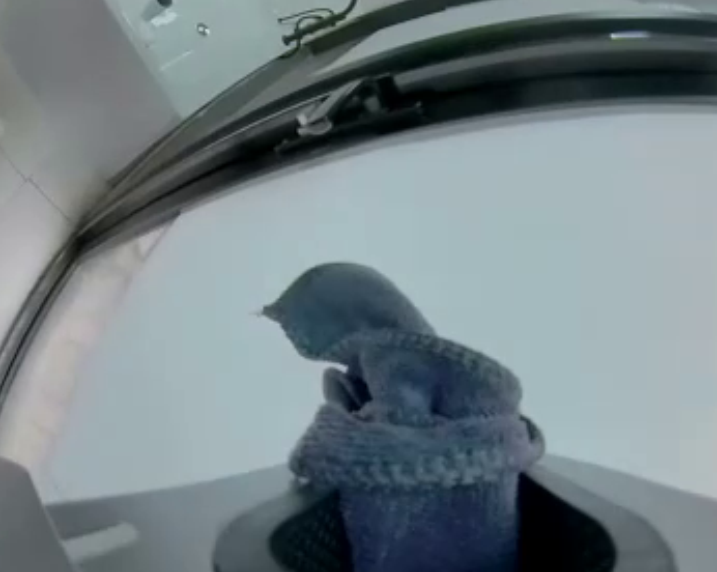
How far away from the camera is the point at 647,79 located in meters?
0.19

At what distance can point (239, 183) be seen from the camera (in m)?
0.43

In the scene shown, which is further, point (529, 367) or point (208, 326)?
point (208, 326)

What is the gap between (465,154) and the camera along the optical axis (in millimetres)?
245

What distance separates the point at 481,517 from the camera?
0.222 ft

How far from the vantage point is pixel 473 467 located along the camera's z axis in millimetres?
68

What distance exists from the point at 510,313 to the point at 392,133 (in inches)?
9.61

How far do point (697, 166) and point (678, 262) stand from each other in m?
0.10

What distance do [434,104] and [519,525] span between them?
1.176 feet

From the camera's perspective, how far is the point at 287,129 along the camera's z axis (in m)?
0.41

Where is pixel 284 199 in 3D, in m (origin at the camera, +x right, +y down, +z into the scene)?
(-0.080, -0.091, 0.338)

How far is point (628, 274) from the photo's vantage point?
11.5 centimetres

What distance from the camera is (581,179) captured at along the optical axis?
168 mm

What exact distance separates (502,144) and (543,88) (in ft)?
0.30

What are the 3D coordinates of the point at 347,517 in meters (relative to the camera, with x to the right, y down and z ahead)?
(-0.007, 0.065, 0.078)

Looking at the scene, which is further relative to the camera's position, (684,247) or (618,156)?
(618,156)

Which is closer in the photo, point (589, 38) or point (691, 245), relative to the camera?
point (691, 245)

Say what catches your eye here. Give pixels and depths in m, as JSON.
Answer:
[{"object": "bunched blue-grey cloth", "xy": [407, 461], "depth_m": 0.071}]
